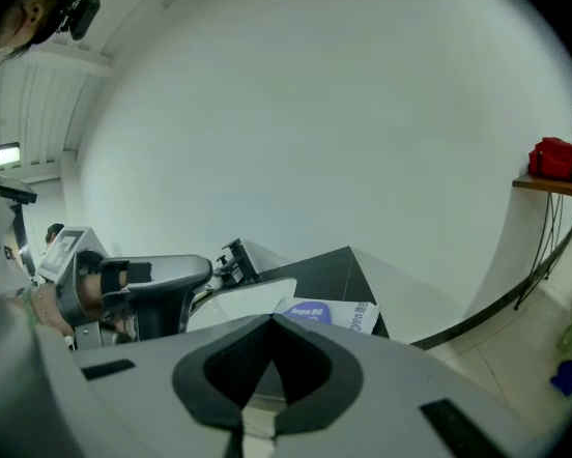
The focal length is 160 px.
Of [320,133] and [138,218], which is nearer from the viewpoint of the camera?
[320,133]

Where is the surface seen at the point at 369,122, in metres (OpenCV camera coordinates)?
(0.287, -0.362, 0.453)

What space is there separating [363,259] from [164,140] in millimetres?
1075

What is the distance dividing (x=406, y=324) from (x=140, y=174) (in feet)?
5.36

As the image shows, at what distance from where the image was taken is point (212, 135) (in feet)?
1.85

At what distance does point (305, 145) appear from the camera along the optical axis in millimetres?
513

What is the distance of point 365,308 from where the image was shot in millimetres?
223

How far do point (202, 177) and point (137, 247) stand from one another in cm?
82.5

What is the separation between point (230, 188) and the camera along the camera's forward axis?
60.0cm

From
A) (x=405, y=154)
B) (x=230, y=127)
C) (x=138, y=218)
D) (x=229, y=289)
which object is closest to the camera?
(x=405, y=154)

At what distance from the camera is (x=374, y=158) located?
476 millimetres

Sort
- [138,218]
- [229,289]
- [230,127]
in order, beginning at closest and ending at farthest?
1. [230,127]
2. [229,289]
3. [138,218]

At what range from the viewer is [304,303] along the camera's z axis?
0.30 meters

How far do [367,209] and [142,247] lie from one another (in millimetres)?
1320

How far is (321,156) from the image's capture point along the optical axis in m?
0.51

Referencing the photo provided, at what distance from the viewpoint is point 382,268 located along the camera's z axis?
0.54m

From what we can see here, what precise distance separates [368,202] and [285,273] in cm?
38.5

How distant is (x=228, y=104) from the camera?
0.52 m

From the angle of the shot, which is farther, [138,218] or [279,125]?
[138,218]

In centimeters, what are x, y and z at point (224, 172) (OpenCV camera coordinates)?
(-24.7, -23.3, 59.1)

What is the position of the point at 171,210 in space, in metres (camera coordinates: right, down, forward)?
(-0.593, -0.103, 0.694)

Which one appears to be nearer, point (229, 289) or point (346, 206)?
point (346, 206)

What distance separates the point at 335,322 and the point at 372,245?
40.5cm
